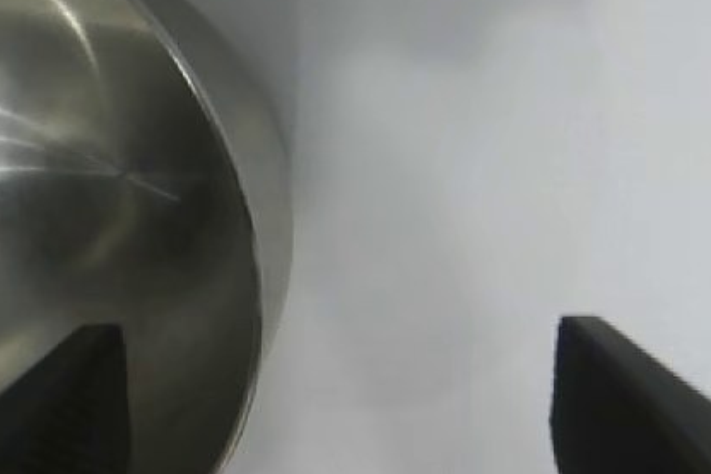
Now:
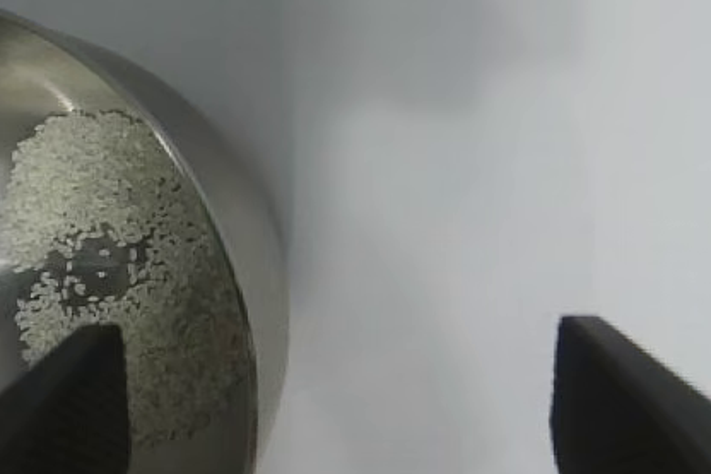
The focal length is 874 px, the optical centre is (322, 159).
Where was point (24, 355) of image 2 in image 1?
[27, 264]
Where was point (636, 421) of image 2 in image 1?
on the gripper
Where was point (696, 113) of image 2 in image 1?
out of view
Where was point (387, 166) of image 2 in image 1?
[396, 74]
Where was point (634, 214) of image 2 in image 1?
[652, 125]
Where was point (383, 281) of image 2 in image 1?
[390, 192]
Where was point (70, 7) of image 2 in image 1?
out of view
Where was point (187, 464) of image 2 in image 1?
[191, 371]
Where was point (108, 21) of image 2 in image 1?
out of view
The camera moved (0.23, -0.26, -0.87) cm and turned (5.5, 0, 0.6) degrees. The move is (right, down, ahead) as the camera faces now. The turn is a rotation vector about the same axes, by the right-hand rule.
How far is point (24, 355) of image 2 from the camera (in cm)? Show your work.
Same point in image 1: (27, 264)
Lens distortion: small
Without the rotation = (27, 264) rotated by (-5.5, 0, -0.6) degrees = (24, 354)
Parallax in y = 354 - 355 = -1 px, too small to triangulate
Estimated depth ~ 35.1 cm
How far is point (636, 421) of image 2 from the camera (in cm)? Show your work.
Same point in image 1: it moves with the camera, so can't triangulate
Estimated depth ~ 9.4 cm
